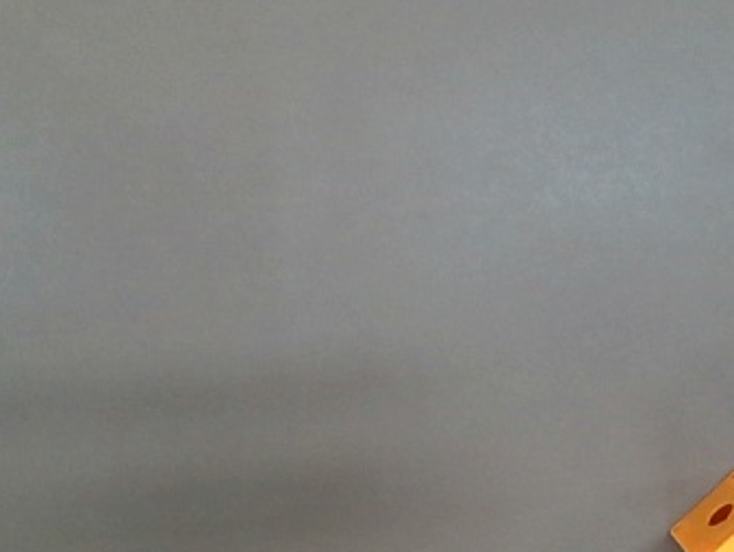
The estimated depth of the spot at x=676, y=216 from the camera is 23.0 in.
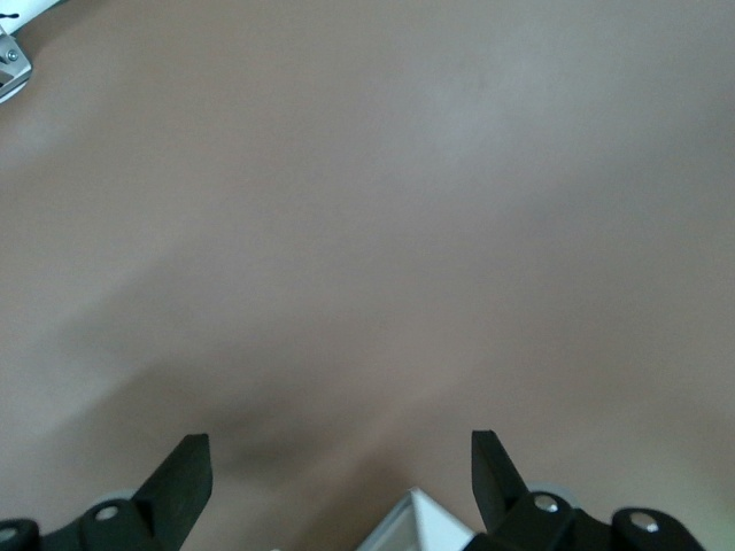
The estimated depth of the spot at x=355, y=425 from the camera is 20.7 in.
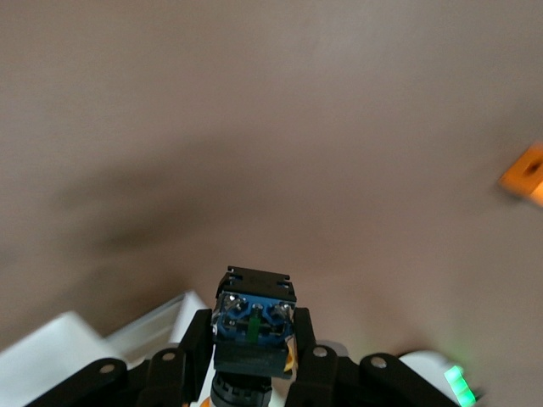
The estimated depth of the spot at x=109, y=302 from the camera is 24.4 in.
